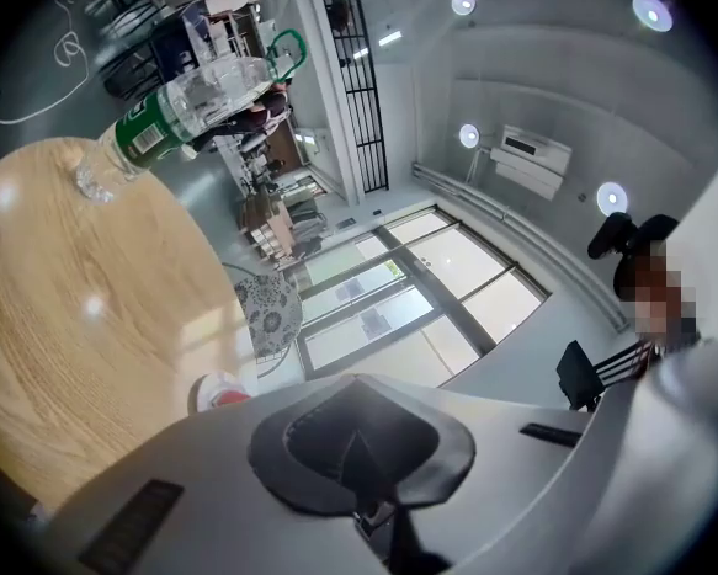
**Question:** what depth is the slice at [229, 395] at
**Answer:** 25.5 cm

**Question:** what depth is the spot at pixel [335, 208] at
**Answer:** 439.6 cm

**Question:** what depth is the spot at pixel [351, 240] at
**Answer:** 400.0 cm

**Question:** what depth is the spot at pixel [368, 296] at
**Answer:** 317.5 cm

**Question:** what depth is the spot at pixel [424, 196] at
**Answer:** 412.2 cm

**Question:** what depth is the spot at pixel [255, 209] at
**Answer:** 277.4 cm

